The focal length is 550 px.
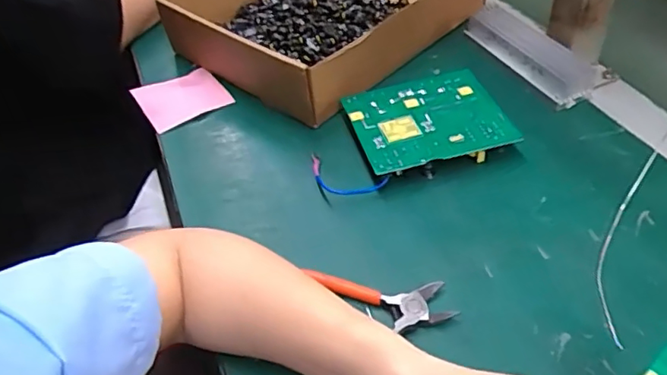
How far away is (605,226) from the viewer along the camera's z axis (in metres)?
0.419

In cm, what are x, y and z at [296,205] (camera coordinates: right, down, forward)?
(-3.1, 1.5, 46.2)

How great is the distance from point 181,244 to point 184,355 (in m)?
0.811

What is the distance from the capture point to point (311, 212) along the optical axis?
0.457 m

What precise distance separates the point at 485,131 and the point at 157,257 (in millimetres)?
287

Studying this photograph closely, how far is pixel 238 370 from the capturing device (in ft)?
1.167

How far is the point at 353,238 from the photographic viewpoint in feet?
1.439

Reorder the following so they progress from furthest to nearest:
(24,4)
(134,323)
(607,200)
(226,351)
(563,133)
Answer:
(24,4)
(563,133)
(607,200)
(226,351)
(134,323)

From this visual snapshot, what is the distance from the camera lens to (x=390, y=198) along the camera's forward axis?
462 mm

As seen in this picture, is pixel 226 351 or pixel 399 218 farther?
pixel 399 218

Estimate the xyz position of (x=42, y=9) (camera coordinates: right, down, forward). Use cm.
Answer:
(-30.6, -18.7, 58.1)

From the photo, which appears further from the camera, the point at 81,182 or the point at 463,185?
the point at 81,182

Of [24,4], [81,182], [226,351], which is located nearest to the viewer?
[226,351]

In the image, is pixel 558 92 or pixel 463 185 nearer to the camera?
pixel 463 185

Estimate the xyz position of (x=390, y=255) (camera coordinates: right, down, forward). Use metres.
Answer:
(0.044, 0.052, 0.422)

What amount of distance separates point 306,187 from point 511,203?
170 mm

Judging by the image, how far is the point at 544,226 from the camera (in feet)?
1.409

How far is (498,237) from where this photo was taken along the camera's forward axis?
42.6 cm

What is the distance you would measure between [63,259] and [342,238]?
21.3cm

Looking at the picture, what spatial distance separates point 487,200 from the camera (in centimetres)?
45.3

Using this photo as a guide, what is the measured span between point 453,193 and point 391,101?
11.0 cm

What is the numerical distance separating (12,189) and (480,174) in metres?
0.683

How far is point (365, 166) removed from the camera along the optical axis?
0.476m
